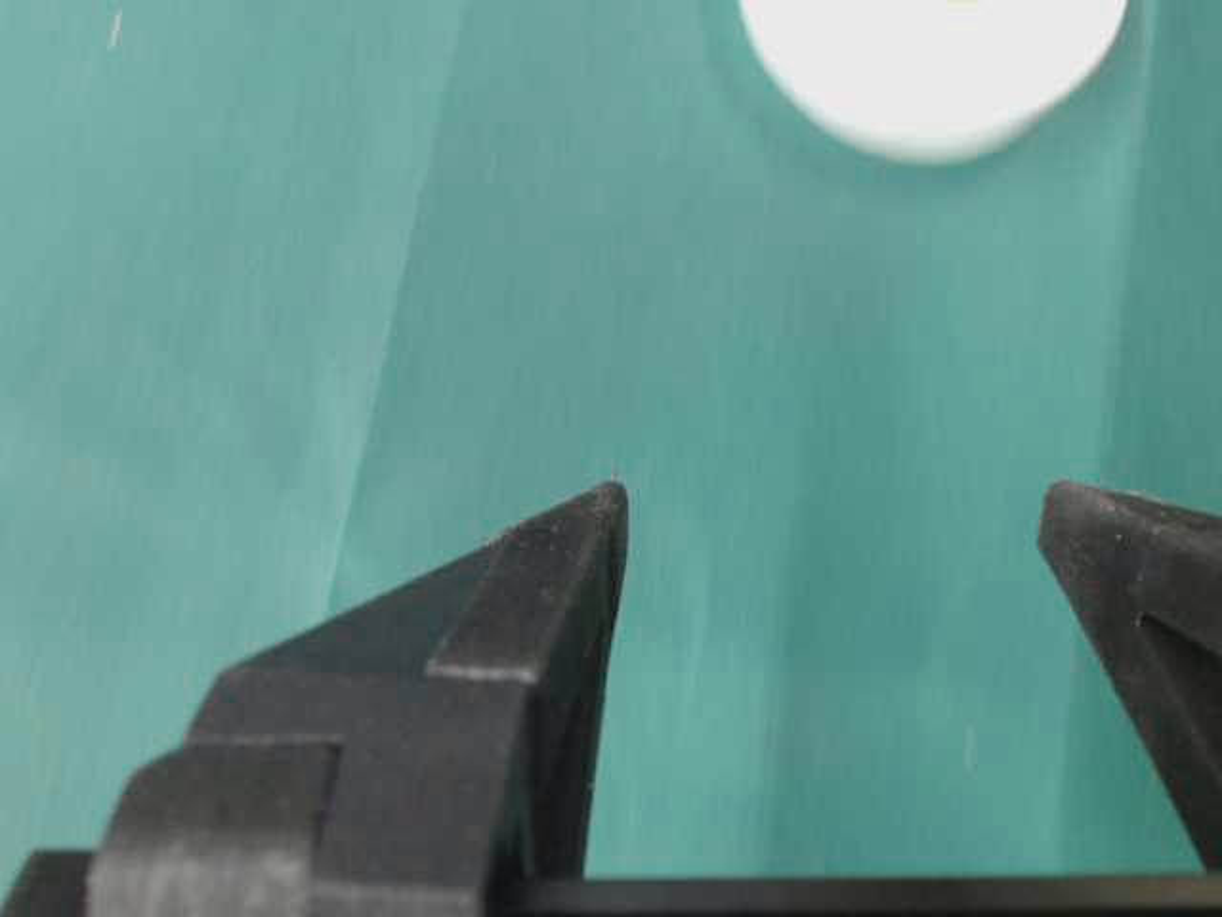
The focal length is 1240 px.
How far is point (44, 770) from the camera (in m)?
0.209
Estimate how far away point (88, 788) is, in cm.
21.0
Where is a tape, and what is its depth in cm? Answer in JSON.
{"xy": [934, 65], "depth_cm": 23.4}
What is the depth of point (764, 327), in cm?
24.1
